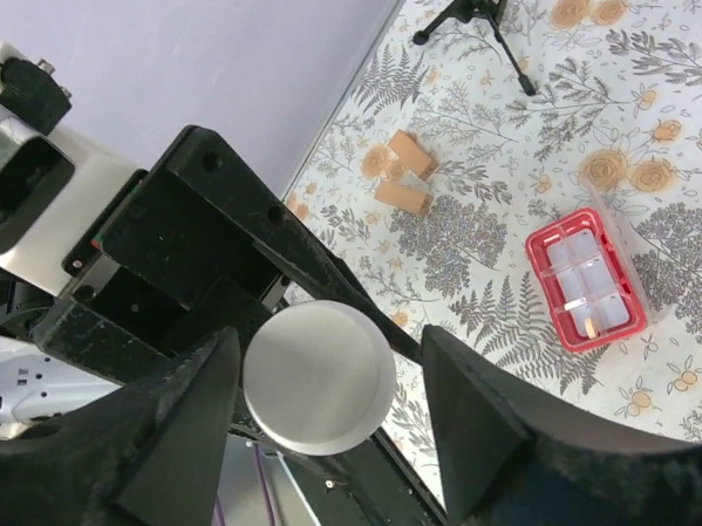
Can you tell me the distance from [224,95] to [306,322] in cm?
64.6

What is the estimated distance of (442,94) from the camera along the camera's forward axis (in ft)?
1.993

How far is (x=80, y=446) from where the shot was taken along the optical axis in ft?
0.198

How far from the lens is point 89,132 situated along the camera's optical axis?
65.0 cm

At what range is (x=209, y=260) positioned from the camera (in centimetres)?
21.2

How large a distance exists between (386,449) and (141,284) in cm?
40.2

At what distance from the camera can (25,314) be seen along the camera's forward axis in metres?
0.291

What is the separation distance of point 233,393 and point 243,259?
0.098m

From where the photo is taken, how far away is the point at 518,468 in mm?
71

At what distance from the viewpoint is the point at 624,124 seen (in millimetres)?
457

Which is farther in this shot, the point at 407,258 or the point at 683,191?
the point at 407,258

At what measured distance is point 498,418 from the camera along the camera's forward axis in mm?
80

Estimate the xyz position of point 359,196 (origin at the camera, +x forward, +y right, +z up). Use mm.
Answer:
(661, 10, 86)

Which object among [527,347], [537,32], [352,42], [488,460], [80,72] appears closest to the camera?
[488,460]

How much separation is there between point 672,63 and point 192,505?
1.668 feet

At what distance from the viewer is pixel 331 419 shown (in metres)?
0.145

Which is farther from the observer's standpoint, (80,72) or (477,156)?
(80,72)

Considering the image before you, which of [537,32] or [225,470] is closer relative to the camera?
[537,32]

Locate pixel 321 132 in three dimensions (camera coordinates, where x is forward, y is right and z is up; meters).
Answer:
(0.759, -0.045, 0.194)

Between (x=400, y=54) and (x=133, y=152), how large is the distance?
38.7 cm

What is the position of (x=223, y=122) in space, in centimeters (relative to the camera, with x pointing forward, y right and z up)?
(74.0, -18.8, 20.6)

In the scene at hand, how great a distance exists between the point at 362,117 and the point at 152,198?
1.774ft

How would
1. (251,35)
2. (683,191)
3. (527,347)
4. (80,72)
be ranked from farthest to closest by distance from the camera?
(251,35) → (80,72) → (527,347) → (683,191)
